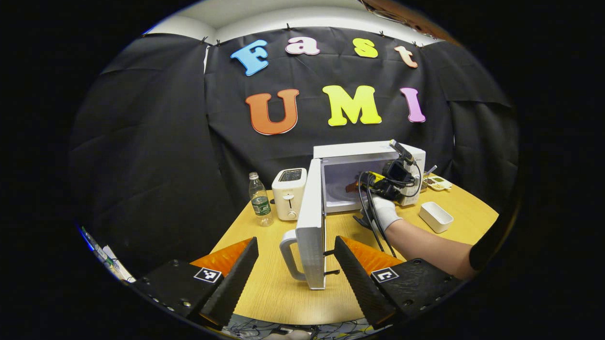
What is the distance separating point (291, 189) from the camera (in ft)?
1.584

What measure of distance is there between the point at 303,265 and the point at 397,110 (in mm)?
1037

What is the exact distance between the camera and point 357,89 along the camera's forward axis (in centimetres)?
77.4

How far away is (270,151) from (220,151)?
0.306m

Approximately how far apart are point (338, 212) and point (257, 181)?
31.4 cm

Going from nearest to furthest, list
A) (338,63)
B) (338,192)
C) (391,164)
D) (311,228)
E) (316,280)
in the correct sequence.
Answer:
(311,228)
(316,280)
(391,164)
(338,192)
(338,63)

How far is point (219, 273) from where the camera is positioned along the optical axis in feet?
0.209

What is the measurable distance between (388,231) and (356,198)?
0.994 ft

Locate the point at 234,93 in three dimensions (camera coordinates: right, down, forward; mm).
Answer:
(-403, -523, 744)

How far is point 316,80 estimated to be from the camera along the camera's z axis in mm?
760

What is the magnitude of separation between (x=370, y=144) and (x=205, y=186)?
2.869 ft

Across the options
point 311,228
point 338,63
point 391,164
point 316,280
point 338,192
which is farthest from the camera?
point 338,63

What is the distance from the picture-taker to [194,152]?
0.674 m

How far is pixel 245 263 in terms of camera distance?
96 millimetres

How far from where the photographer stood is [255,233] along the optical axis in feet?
1.491

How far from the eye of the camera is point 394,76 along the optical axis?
0.719 m

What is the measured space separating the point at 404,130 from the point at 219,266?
1083mm

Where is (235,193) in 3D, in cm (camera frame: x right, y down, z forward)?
(-41.7, 16.1, 87.8)

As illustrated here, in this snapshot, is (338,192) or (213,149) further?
(213,149)

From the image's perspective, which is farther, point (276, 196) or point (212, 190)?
point (212, 190)

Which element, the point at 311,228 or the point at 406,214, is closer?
the point at 311,228

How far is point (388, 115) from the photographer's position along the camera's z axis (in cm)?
80.0

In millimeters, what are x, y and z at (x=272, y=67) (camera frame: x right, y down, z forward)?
(-181, -710, 727)
